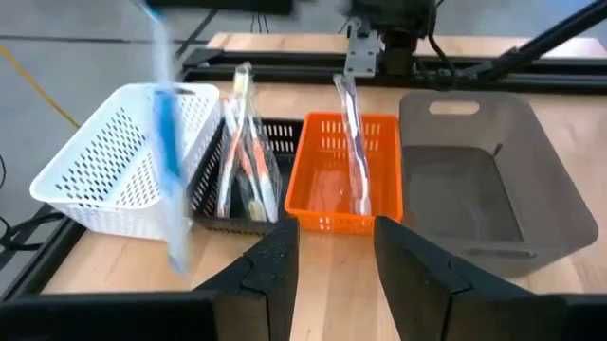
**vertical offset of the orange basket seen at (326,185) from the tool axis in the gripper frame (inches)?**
Go 3.5 inches down.

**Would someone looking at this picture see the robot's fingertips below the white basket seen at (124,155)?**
Yes.

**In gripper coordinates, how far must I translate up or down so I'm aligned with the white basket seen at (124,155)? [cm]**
Shift 6.4 centimetres down.

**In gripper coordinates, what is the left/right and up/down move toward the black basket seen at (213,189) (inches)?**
It's 4.8 inches to the left and 3.5 inches down in the gripper's frame.

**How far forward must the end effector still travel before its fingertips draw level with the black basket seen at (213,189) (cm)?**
About 24.2 centimetres along the axis.

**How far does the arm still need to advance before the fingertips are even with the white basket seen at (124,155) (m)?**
Around 0.302 metres to go.

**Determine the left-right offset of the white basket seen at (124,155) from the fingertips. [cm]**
Something like 25.9 centimetres to the left.

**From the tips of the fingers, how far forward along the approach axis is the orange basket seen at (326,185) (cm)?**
I'd say 26.0 centimetres.

